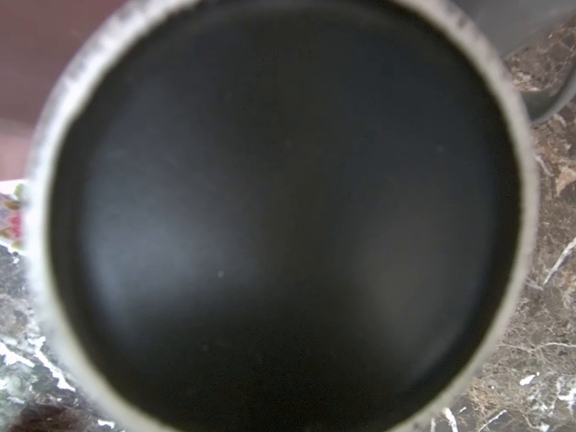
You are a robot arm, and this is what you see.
> Where along the depth axis is the surface at <59, 368>, counting from the camera, in cm? Format: JSON
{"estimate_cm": 15.7}
> depth of the surface at <545, 43>
Use cm. Format: JSON
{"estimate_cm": 13.5}
> Work out how far the surface at <44, 344> is from the camera's viewpoint. Use cm. Format: JSON
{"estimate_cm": 15.4}
